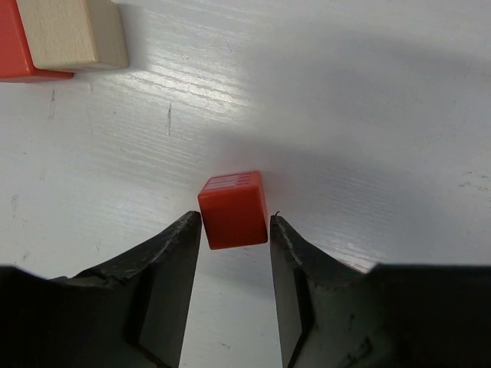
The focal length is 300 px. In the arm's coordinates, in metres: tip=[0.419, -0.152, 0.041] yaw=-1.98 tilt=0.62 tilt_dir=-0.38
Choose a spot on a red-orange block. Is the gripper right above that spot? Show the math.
Red-orange block: at (232, 202)
Where the gripper would land: (233, 220)
Error right in the image: about 0.000 m
Error up in the image: about 0.012 m
Image right, in the arm's axes = (cos(yaw), sin(yaw)) = (cos(-1.98), sin(-1.98)) = (-0.398, -0.917)
Image up, in the arm's axes = (-sin(yaw), cos(yaw)) = (0.917, -0.398)
Move = error right * image right + error up * image up = 0.000 * (-0.398, -0.917) + 0.012 * (0.917, -0.398) = (0.011, -0.005) m
New position = tip + move = (0.419, -0.152) + (0.011, -0.005) = (0.430, -0.157) m
Distance to move = sqrt(0.011^2 + (-0.005)^2) = 0.012 m
Lined up (within 0.02 m)? 0.012 < 0.02, so yes
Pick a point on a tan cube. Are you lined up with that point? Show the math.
Tan cube: at (75, 36)
Where the gripper would land: (233, 220)
Error right in the image: about -0.064 m
Error up in the image: about 0.082 m
Image right, in the arm's axes = (cos(yaw), sin(yaw)) = (cos(-1.98), sin(-1.98)) = (-0.398, -0.917)
Image up, in the arm's axes = (-sin(yaw), cos(yaw)) = (0.917, -0.398)
Move = error right * image right + error up * image up = -0.064 * (-0.398, -0.917) + 0.082 * (0.917, -0.398) = (0.101, 0.026) m
New position = tip + move = (0.419, -0.152) + (0.101, 0.026) = (0.520, -0.126) m
Distance to move = sqrt(0.101^2 + 0.026^2) = 0.104 m
Lined up (within 0.02 m)? 0.104 >= 0.02, so no
